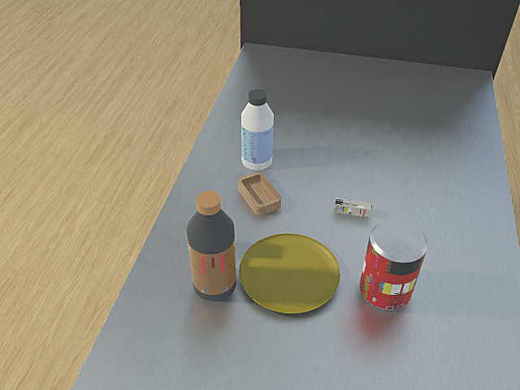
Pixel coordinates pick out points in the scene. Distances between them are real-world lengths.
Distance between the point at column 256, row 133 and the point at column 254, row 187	9.1 centimeters
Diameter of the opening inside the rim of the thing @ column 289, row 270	14.4 centimeters
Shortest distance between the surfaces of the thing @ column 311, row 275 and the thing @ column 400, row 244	2.9 centimeters
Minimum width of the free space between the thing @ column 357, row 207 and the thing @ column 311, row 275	7.8 centimeters
